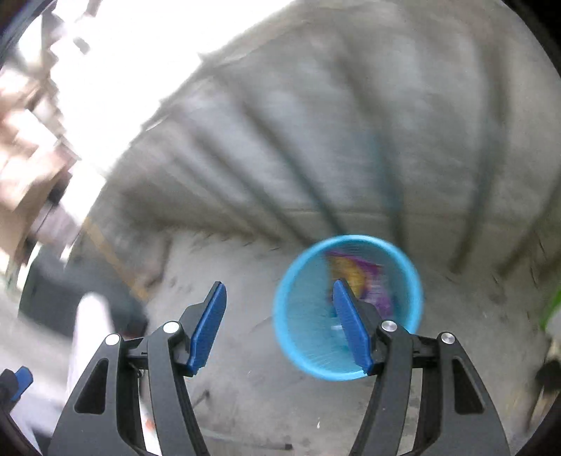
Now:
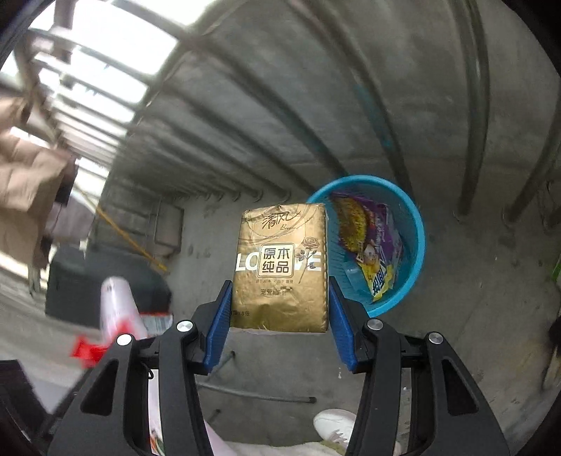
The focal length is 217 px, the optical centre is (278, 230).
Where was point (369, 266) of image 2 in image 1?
hidden
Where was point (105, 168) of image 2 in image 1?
[101, 180]
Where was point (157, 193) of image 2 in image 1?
[148, 217]
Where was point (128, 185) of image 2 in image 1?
[121, 202]
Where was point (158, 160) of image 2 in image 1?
[154, 185]
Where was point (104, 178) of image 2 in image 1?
[99, 189]
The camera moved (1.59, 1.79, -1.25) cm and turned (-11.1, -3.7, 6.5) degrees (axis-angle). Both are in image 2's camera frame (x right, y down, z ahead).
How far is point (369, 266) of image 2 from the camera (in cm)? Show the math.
In image 1: hidden, so can't triangulate
Depth by eye ≈ 38.7 cm
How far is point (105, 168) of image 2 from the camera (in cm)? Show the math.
In image 1: (101, 180)
Lens distortion: too large to triangulate
Depth by eye ≈ 117.1 cm
